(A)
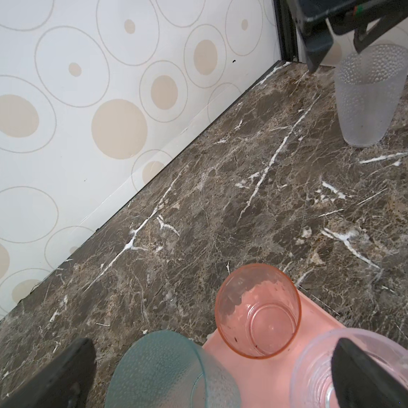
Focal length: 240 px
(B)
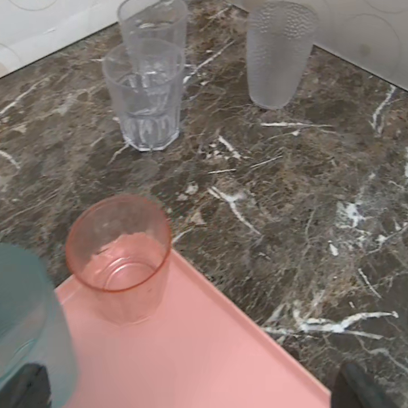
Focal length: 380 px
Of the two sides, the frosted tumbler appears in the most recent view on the right.
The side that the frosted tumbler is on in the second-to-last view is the right.
